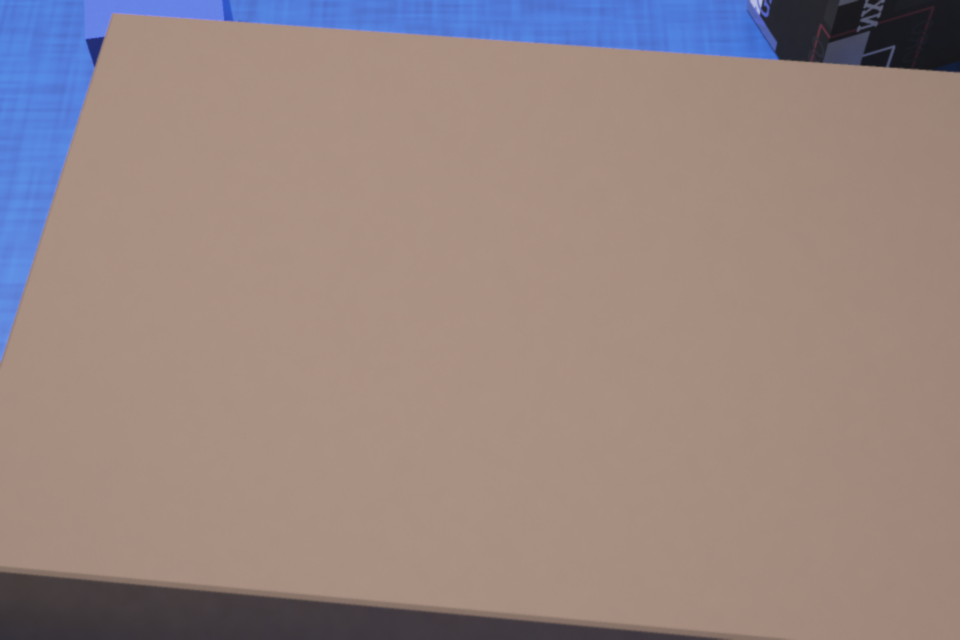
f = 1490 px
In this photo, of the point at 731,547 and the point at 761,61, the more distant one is the point at 761,61.
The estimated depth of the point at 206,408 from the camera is 301 mm.
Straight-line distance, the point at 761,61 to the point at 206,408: 153 mm.
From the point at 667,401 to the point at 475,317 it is 44 mm.
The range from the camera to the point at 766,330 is 310 mm.
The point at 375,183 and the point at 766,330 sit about 91 mm from each other.
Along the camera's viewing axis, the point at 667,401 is 301 mm out.
